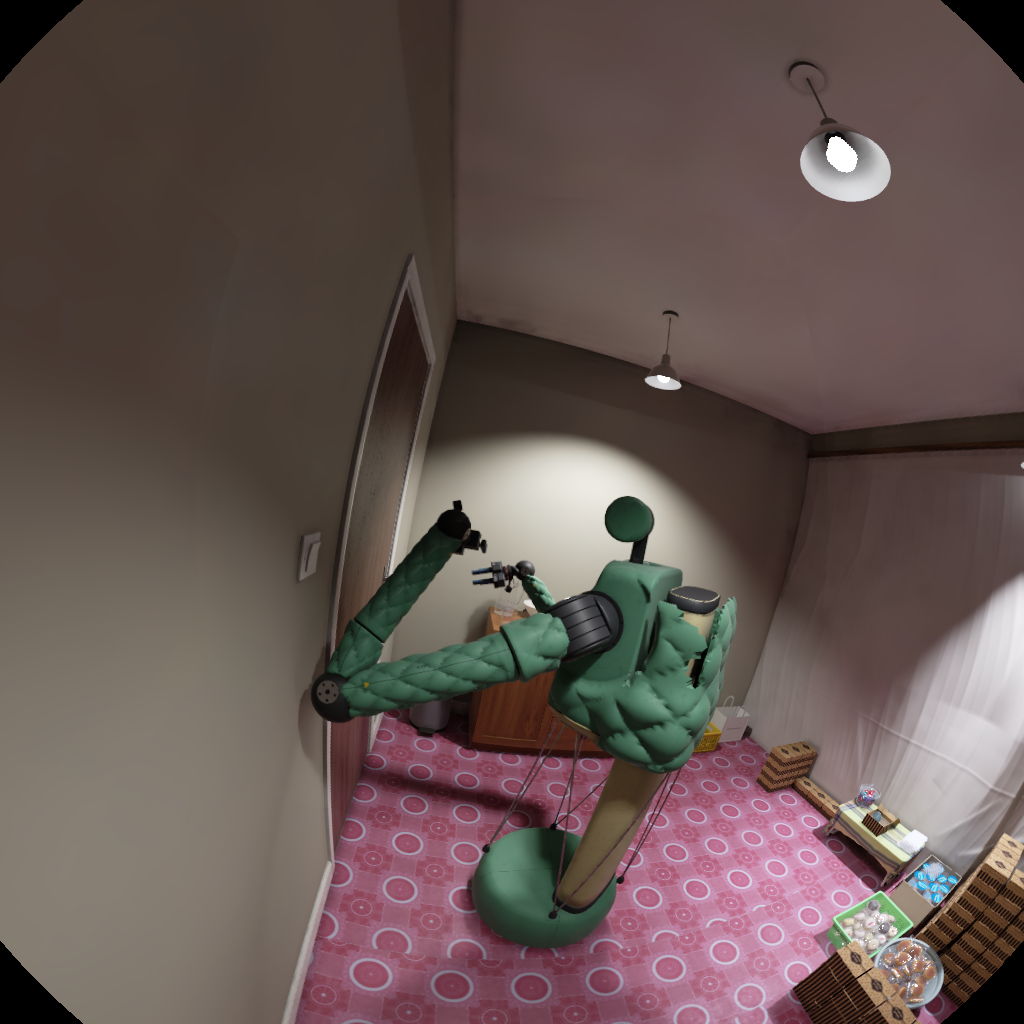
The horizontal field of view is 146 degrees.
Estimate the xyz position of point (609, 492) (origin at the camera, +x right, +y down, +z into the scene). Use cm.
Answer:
(61.0, -12.2, 246.6)

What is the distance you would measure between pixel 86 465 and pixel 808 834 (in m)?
2.90

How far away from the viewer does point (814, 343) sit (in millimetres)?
1424

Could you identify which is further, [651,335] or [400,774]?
[651,335]

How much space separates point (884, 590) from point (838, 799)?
135.0cm

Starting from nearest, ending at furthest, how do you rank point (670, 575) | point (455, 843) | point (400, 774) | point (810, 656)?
point (670, 575)
point (455, 843)
point (400, 774)
point (810, 656)

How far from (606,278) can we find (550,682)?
6.685ft

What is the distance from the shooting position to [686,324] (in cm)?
172.6

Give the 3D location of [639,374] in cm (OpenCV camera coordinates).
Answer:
(83.6, -90.1, 244.5)

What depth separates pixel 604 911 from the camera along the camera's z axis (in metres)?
0.86

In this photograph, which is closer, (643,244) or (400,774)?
(643,244)

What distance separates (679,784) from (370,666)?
2.15 m

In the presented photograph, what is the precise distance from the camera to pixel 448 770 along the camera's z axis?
1815 mm

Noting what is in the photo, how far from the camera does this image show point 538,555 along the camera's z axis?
2439 millimetres

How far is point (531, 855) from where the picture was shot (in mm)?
1096

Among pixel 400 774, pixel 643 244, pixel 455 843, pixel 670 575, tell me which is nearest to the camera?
pixel 670 575

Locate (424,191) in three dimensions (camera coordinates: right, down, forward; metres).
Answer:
(-0.227, -0.831, 0.795)

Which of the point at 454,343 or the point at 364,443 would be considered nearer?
the point at 364,443

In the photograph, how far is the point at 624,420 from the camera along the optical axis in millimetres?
2451

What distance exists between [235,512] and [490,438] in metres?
2.00

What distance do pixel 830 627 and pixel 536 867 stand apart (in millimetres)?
2365

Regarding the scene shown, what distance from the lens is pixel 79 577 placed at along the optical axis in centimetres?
17.2

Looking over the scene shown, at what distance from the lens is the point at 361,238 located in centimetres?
56.4
